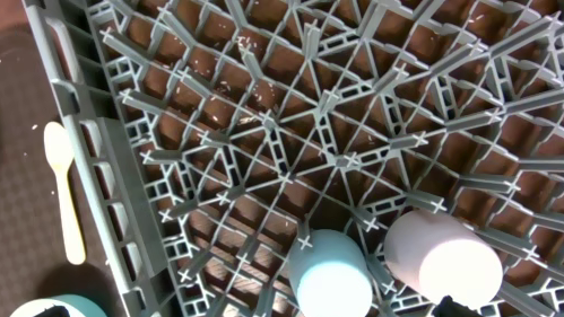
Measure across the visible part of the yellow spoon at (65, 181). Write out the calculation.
Real size: about 16.1 cm
Edge pixels: (53, 122), (82, 263)
Size in the image = sqrt((82 - 53)^2 + (263 - 122)^2) = 144 px
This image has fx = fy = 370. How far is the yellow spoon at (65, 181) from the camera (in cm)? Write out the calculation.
Distance from the camera = focal length * real size / size in the image = 370 * 16.1 / 144 = 41.4 cm
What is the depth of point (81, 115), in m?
0.32
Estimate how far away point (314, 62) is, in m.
0.36
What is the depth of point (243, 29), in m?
0.37
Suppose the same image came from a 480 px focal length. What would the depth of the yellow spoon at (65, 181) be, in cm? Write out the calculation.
Distance from the camera = focal length * real size / size in the image = 480 * 16.1 / 144 = 53.7 cm
